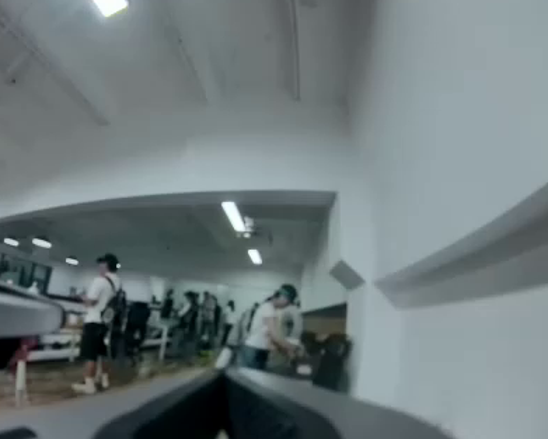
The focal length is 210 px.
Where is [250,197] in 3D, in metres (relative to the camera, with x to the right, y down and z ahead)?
(-0.185, -0.181, 1.692)

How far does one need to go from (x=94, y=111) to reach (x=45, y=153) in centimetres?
162.4

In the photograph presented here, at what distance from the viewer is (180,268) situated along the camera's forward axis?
5447mm

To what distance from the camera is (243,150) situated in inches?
69.47

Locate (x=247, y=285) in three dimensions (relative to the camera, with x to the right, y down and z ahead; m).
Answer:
(-0.787, 2.035, 6.290)

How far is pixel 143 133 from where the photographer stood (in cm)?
204.1

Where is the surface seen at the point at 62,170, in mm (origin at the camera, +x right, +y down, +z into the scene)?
(-2791, -851, 2019)

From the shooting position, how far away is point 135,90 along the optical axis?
2.06m

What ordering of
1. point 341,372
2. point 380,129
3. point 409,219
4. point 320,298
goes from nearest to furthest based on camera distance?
point 409,219 → point 341,372 → point 380,129 → point 320,298

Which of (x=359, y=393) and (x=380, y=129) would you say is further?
(x=380, y=129)

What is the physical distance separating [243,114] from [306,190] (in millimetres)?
1024

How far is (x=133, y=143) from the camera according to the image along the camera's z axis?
78.42 inches

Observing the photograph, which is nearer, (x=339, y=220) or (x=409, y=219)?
(x=409, y=219)

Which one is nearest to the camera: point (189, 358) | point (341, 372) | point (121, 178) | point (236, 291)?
point (341, 372)

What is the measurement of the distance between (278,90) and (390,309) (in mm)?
2138

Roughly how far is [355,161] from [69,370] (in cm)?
388.9

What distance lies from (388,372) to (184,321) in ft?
13.90

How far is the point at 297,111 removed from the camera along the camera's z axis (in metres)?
1.94

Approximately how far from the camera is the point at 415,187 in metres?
0.81

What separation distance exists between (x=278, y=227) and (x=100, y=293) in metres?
3.15

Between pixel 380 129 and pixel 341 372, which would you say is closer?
pixel 341 372

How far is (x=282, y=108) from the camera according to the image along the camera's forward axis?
1.97m

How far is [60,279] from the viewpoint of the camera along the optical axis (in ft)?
13.56
